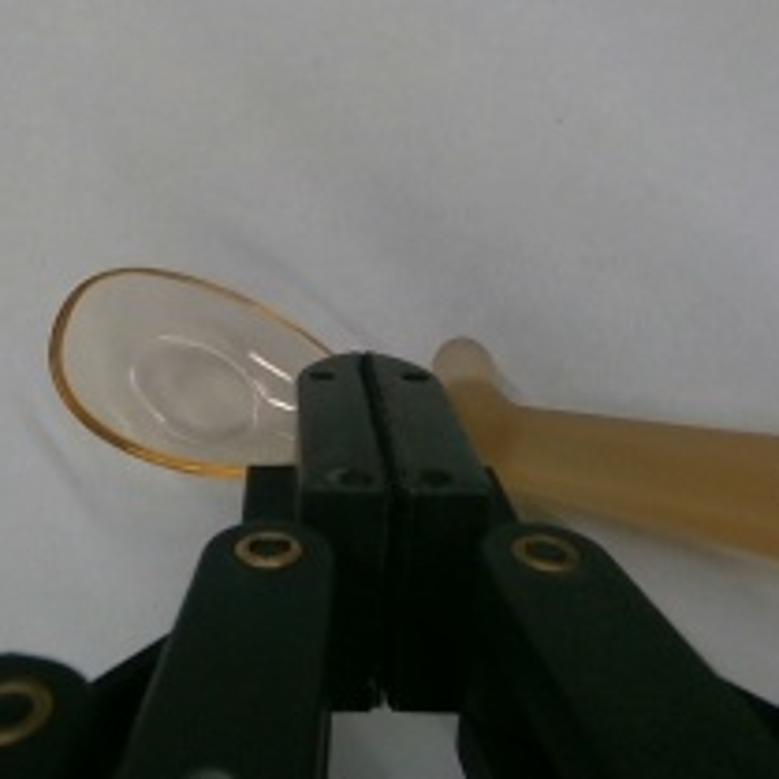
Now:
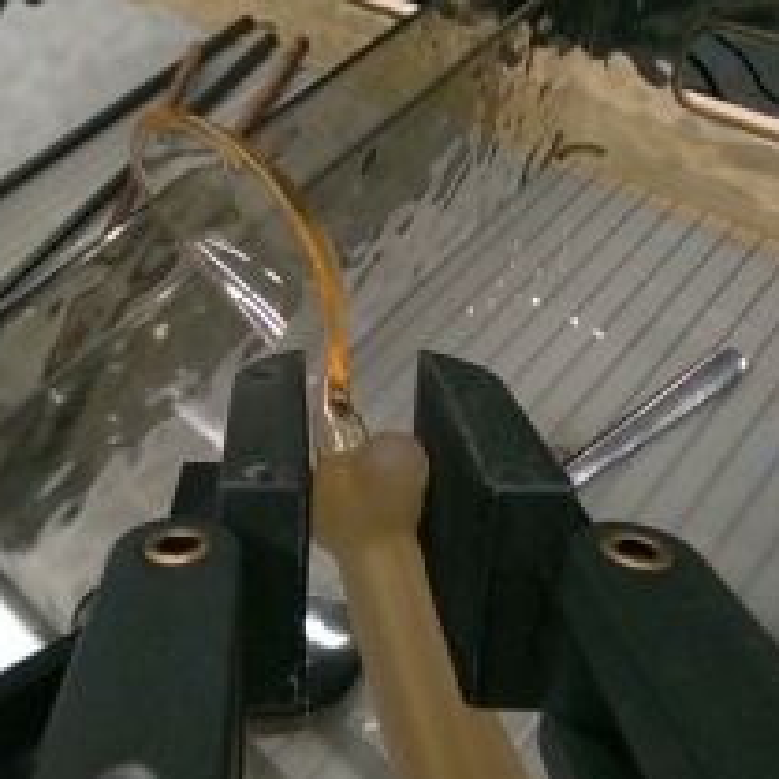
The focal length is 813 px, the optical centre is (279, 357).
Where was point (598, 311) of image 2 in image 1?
out of view
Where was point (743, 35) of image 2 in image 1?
out of view
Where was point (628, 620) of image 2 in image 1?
on the gripper
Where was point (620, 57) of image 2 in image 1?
out of view
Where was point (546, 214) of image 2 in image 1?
out of view
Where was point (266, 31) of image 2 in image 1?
out of view
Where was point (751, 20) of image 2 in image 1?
out of view
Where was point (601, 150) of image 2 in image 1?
out of view
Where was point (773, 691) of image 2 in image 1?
on the gripper
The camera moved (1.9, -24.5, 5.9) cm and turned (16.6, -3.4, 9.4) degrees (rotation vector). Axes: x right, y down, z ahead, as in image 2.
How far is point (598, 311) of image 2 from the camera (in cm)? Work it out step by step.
Match in image 1: out of view, so can't triangulate
Depth by eye: about 26.2 cm
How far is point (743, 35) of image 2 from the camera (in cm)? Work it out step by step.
Match in image 1: out of view, so can't triangulate
Depth by eye: about 24.3 cm
